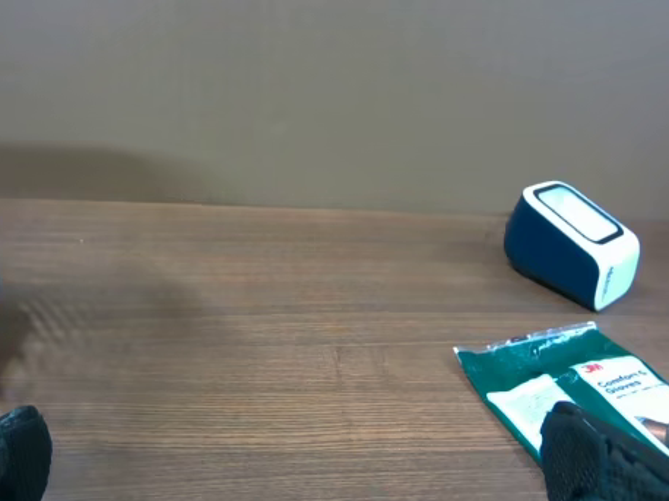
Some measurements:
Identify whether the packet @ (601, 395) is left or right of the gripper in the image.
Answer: Right, as far as I can tell.
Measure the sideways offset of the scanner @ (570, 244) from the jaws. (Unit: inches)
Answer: 10.3 inches to the right to line up with the scanner @ (570, 244).
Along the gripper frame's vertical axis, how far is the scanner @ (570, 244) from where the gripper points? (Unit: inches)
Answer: The gripper's vertical error to the scanner @ (570, 244), expressed in its own frame, is 4.3 inches down.
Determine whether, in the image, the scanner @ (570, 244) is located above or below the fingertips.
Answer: In the image, the scanner @ (570, 244) is above the fingertips.
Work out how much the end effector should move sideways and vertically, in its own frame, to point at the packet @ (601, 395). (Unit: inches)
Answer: To line the gripper up with the packet @ (601, 395) in its own frame, it should move 8.5 inches to the right and 6.1 inches down.
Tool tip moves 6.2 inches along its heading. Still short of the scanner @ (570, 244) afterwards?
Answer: Yep
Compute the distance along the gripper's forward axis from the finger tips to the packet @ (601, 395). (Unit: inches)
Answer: Close to 7.3 inches.
